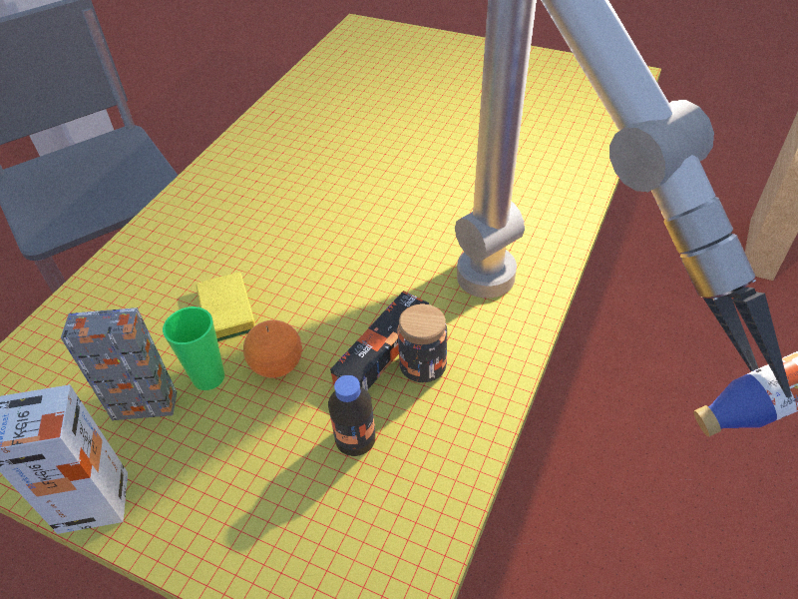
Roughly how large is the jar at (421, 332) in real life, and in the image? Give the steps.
Actual size ≈ 10.8 cm
Edge pixels: (421, 304), (421, 381)
Apparent size = 381 - 304 = 77 px
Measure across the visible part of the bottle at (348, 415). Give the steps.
Actual size ≈ 5.1 cm
Edge pixels: (330, 418), (372, 413)
Apparent size = sqrt((372 - 330)^2 + (418 - 413)^2) = 42 px
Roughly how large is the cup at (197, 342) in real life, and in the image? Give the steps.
Actual size ≈ 11.8 cm
Edge pixels: (178, 310), (221, 381)
Apparent size = sqrt((221 - 178)^2 + (381 - 310)^2) = 83 px
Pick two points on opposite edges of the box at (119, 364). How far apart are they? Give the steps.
Actual size ≈ 9.4 cm
Edge pixels: (87, 380), (156, 347)
Apparent size = sqrt((156 - 87)^2 + (380 - 347)^2) = 76 px
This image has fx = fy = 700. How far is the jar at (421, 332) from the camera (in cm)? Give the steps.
Depth = focal length * actual size / apparent size = 700 * 10.8 / 77 = 98.2 cm
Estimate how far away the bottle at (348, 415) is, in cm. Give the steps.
Depth = focal length * actual size / apparent size = 700 * 5.1 / 42 = 85.0 cm
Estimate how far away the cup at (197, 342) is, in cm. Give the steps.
Depth = focal length * actual size / apparent size = 700 * 11.8 / 83 = 99.5 cm
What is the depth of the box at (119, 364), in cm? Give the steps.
Depth = focal length * actual size / apparent size = 700 * 9.4 / 76 = 86.6 cm
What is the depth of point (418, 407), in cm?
94.7
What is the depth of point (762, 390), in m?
0.708
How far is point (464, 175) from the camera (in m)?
1.288
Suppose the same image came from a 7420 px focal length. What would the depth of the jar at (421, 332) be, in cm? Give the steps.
Depth = focal length * actual size / apparent size = 7420 * 10.8 / 77 = 1040.7 cm
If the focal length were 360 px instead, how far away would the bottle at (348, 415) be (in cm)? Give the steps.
Depth = focal length * actual size / apparent size = 360 * 5.1 / 42 = 43.7 cm
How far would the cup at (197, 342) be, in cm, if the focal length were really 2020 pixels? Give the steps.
Depth = focal length * actual size / apparent size = 2020 * 11.8 / 83 = 287.2 cm
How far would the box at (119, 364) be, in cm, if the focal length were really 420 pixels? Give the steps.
Depth = focal length * actual size / apparent size = 420 * 9.4 / 76 = 51.9 cm
